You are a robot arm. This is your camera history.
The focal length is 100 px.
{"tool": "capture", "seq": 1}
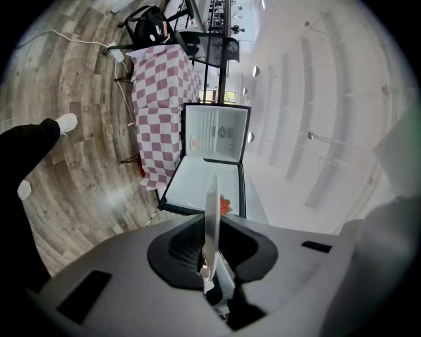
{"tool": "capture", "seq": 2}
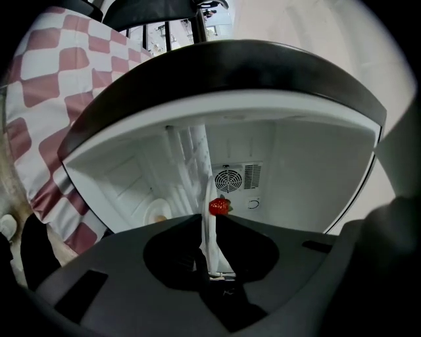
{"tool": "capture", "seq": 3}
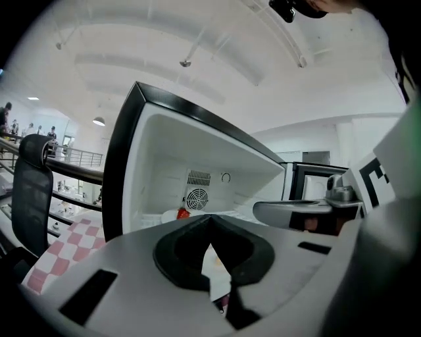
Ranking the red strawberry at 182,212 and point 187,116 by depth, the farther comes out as the red strawberry at 182,212.
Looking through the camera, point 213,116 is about 114 mm away.
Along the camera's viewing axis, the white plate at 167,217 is 249 mm out.
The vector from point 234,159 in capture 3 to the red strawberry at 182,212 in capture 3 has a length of 188 mm.
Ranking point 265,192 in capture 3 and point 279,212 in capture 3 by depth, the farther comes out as point 265,192 in capture 3.
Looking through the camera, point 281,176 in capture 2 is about 210 mm away.
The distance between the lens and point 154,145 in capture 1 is 652 mm.
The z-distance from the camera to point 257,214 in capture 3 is 116 mm.
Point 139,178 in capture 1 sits 1200 mm from the camera.
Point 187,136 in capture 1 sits 709 mm from the camera.
